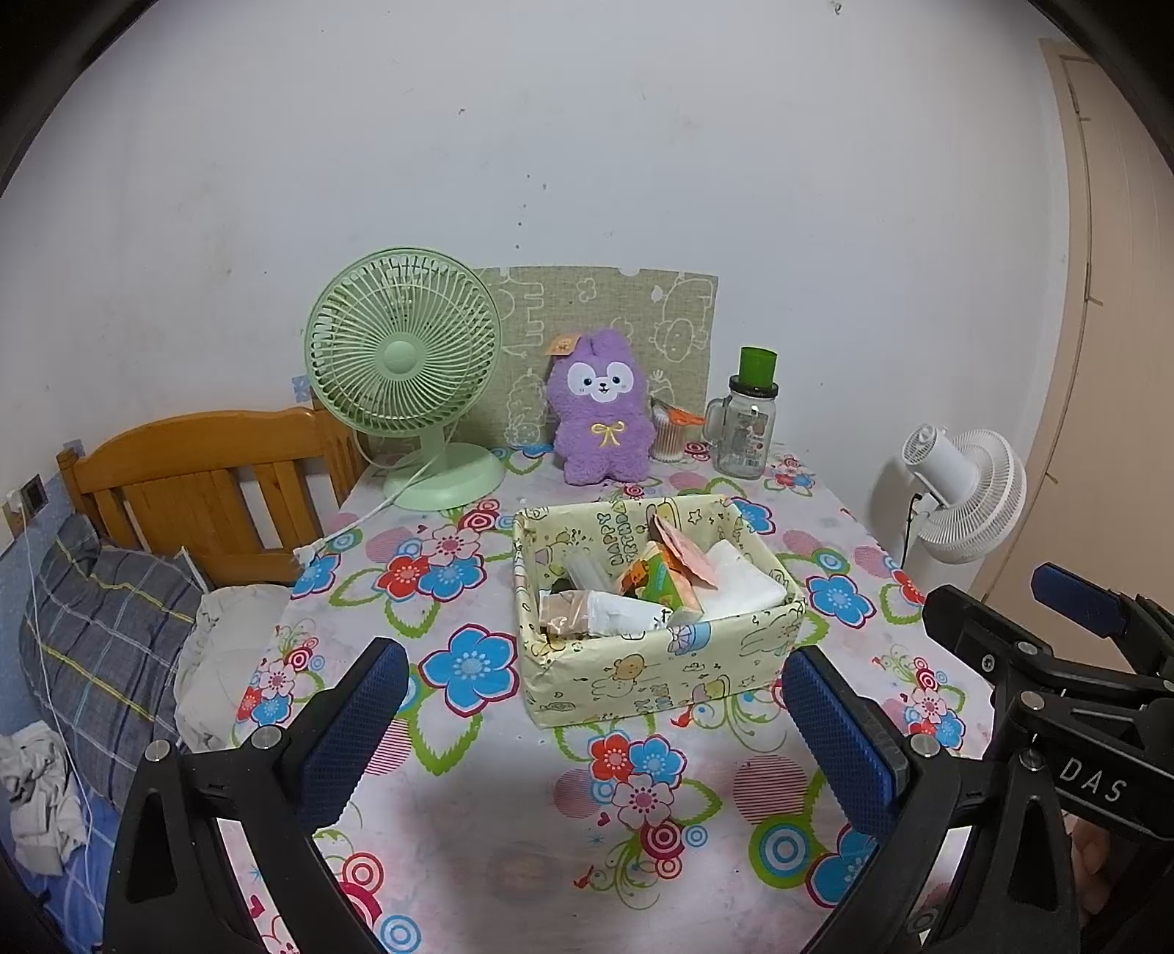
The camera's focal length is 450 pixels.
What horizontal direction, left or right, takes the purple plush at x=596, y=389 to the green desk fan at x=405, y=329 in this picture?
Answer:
Left.
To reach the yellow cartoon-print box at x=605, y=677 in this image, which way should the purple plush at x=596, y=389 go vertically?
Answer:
Down.
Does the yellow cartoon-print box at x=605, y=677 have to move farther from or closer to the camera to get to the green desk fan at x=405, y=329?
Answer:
Farther.
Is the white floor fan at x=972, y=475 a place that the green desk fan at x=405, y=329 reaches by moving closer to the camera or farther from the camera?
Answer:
Farther.
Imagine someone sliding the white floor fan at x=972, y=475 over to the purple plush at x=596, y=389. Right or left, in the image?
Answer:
Left.
